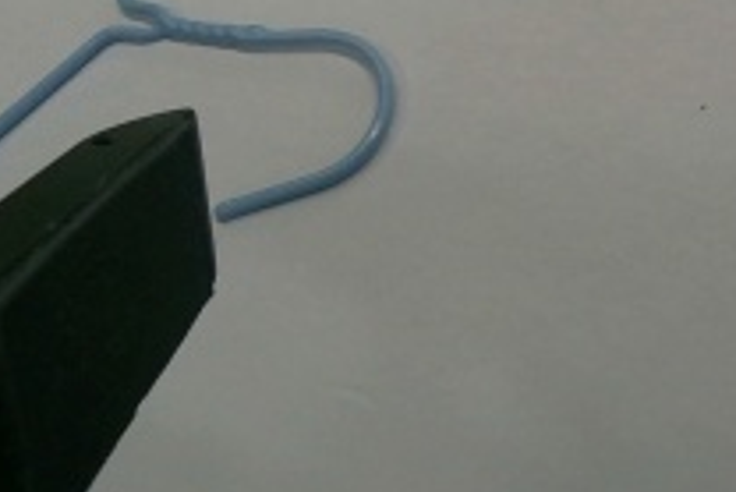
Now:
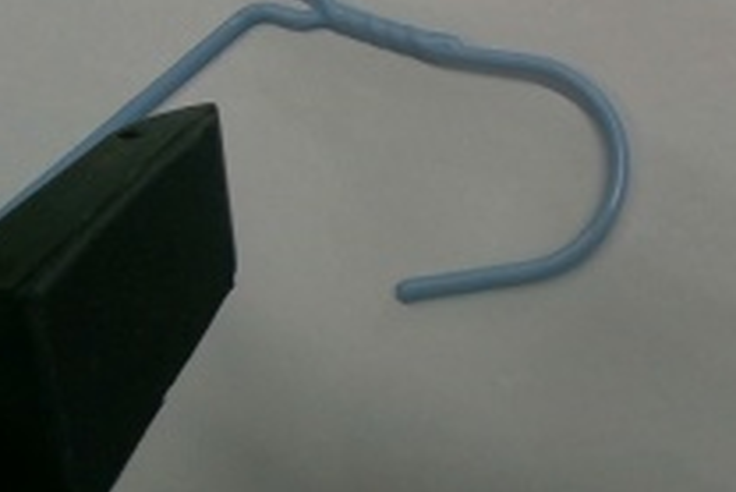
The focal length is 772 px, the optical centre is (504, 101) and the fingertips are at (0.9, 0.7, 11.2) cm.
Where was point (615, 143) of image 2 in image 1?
[382, 81]
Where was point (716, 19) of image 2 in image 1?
out of view
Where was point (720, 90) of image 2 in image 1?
[463, 33]
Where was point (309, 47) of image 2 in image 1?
[151, 55]
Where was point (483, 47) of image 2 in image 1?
[281, 29]
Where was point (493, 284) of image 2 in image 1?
[290, 196]
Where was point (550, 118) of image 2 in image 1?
[334, 74]
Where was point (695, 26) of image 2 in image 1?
out of view
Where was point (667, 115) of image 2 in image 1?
[423, 56]
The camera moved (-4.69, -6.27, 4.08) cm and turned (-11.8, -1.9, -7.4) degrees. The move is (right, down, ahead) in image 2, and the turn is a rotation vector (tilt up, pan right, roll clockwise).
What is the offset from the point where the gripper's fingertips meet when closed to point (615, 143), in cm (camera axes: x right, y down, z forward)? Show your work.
In image 1: (382, 81)
Lens distortion: small
Without the rotation = (382, 81) rotated by (11.8, 1.9, 7.4) degrees = (419, -95)
Disparity in y = -95 - 143 = -238 px
Pixels from centre = -95 - 101 = -196 px
Depth = (focal length * move down - pixels from centre * move ahead) / disparity = (772 * (-6.27) - (-196) * 4.08) / (-238) = (-4840.44 - (-799.68)) / (-238) = -4040.76 / (-238) = 17.0 cm
Right of the camera = (x - centre x) * depth / focal length = (615 - 504) * 17.0 / 772 = 2.4 cm
Down from the camera = (y - centre y) * depth / focal length = (143 - 101) * 17.0 / 772 = 0.9 cm
Offset = (right, down, depth) - fingertips = (2.4, 0.9, 17.0) - (0.9, 0.7, 11.2) = (1.5, 0.2, 5.8) cm
Would the fingertips close on that exact spot? no
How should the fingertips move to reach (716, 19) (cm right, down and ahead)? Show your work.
In image 1: out of view, so can't triangulate
Estimated depth ~ 17.8 cm
Right of the camera = (x - centre x) * depth / focal length = (716 - 504) * 17.8 / 772 = 4.9 cm
Down from the camera = (y - centre y) * depth / focal length = (19 - 101) * 17.8 / 772 = -1.9 cm
Offset = (right, down, depth) - fingertips = (4.9, -1.9, 17.8) - (0.9, 0.7, 11.2) = (4.0, -2.6, 6.6) cm
Would the fingertips close on that exact spot? no
